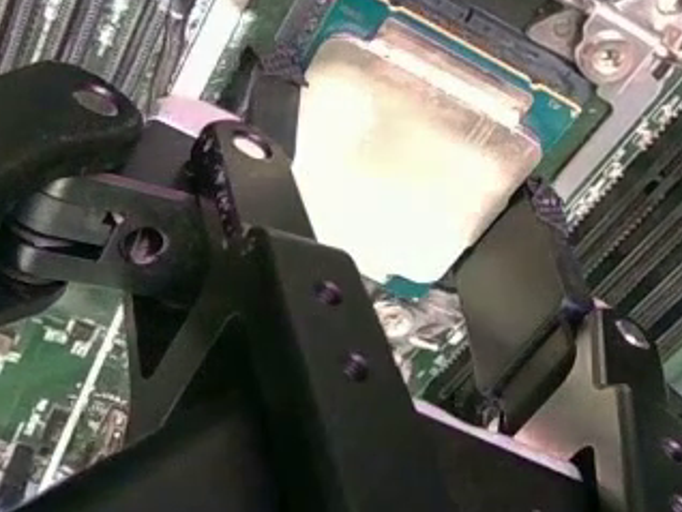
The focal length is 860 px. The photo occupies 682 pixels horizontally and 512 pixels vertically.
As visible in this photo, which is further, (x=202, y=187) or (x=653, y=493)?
(x=202, y=187)

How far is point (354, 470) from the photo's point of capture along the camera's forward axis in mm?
67

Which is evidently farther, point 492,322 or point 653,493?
point 492,322

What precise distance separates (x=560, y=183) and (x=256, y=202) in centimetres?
7.9

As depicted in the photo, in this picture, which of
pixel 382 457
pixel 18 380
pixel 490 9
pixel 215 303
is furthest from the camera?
pixel 18 380

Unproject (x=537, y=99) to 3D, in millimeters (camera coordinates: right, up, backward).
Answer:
(33, 26, -141)

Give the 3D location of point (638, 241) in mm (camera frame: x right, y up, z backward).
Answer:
(59, 3, -169)

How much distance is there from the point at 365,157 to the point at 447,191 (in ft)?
0.052

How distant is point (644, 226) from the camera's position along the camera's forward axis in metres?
0.166

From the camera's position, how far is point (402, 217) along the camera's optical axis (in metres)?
0.152

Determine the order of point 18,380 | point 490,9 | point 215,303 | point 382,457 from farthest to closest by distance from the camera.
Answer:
1. point 18,380
2. point 490,9
3. point 215,303
4. point 382,457

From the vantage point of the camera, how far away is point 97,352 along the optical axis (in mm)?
199

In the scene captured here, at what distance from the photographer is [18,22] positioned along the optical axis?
14.4 cm

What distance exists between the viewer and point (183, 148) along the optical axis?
0.114 m

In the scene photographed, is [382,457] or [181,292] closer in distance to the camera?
[382,457]

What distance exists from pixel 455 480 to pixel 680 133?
9.6cm

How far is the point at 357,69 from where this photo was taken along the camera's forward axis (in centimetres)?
13.4

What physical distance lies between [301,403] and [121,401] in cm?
14.9

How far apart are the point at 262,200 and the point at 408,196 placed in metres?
0.052

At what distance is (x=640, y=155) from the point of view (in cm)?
15.8

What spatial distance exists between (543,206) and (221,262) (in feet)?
0.228

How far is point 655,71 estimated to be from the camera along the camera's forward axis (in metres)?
0.143

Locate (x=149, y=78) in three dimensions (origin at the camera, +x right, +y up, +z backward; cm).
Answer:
(-3.4, 3.2, -15.0)
